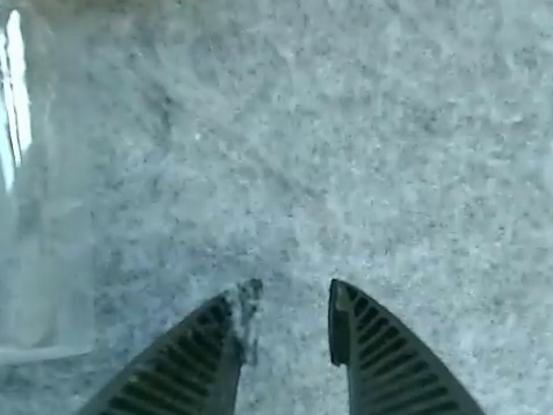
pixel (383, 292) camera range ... 14.4 cm
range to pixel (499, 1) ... 16.4 cm
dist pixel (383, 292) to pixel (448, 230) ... 2.6 cm
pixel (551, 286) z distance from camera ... 14.5 cm
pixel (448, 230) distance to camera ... 14.8 cm
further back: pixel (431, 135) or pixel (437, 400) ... pixel (431, 135)
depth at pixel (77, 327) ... 14.2 cm
